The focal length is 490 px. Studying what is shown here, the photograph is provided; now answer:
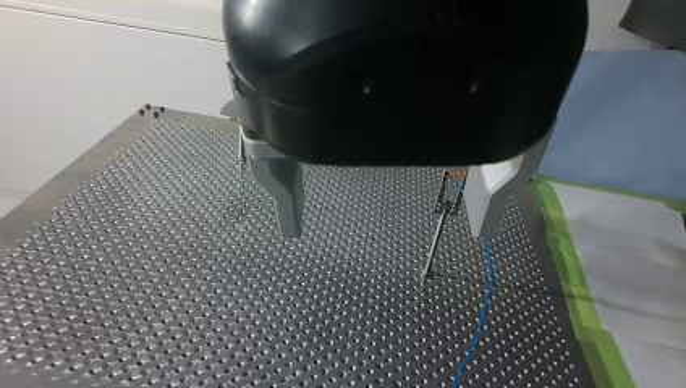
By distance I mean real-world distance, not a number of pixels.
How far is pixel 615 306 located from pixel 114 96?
146.2 centimetres

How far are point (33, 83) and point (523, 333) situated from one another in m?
1.608

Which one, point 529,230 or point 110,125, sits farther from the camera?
point 110,125

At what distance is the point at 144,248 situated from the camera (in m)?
0.665

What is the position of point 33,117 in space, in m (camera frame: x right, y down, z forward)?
(-1.026, -0.300, 1.604)

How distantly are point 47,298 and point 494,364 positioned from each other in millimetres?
525

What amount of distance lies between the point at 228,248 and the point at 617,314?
55.1 cm

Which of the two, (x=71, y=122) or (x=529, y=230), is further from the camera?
(x=71, y=122)

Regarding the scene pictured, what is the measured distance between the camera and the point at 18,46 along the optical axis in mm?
1475

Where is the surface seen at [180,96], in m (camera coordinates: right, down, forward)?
(-0.511, -0.344, 1.498)

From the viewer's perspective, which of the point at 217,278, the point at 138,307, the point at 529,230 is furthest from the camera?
the point at 529,230

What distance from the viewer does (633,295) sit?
0.737 meters

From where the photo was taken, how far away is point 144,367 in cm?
51.0

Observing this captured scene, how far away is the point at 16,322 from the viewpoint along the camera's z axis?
0.535 metres

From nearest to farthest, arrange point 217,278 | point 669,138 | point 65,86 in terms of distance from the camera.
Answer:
point 217,278
point 669,138
point 65,86

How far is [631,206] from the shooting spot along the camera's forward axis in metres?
0.972

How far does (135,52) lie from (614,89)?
51.99 inches

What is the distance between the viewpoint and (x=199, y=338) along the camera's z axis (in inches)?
21.68

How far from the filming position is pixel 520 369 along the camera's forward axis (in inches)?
22.74

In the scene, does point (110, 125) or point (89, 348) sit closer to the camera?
point (89, 348)

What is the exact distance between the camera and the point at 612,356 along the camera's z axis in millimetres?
616

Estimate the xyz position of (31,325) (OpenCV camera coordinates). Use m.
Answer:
(-0.345, 0.127, 0.535)

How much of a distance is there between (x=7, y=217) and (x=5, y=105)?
117.1 cm
